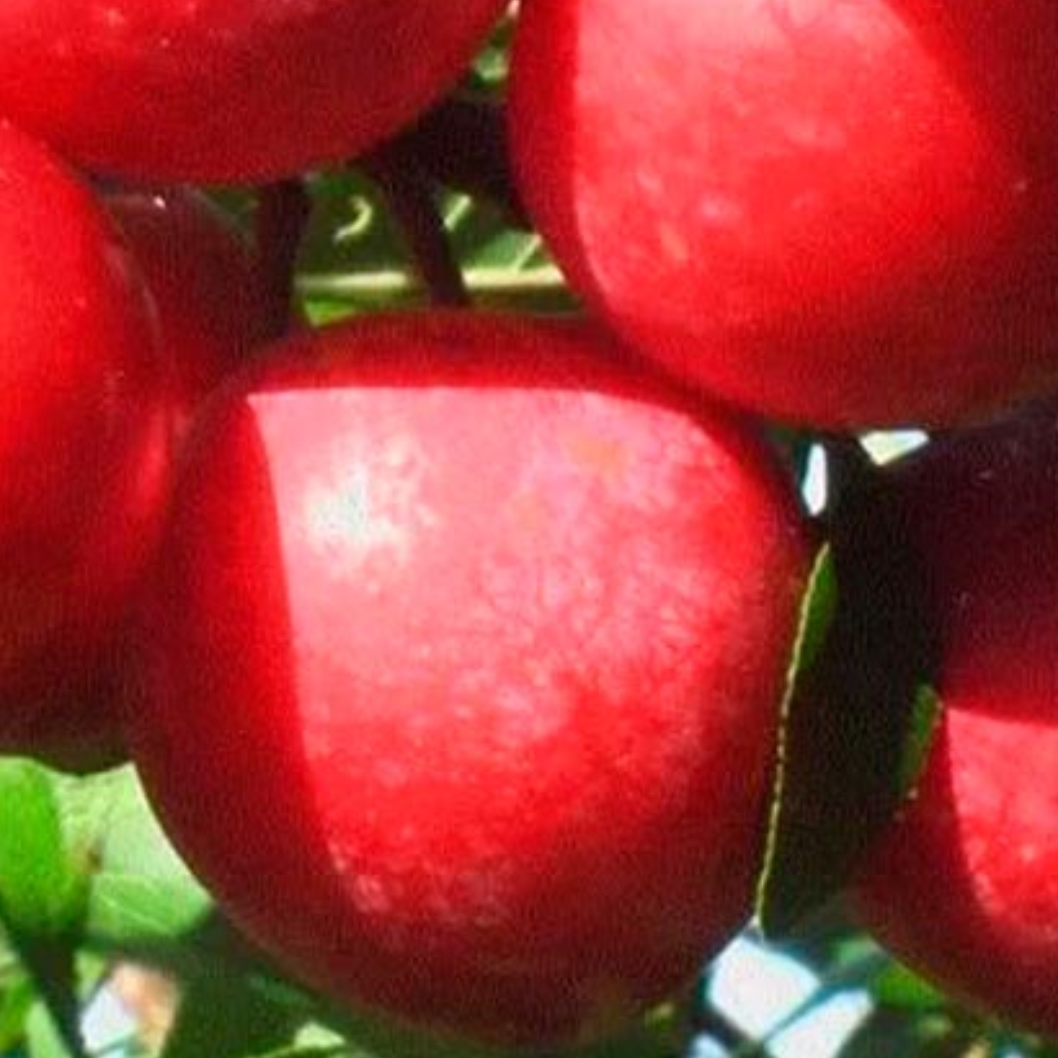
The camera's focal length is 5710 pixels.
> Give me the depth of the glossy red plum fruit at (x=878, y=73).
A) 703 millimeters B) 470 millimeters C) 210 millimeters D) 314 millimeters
D
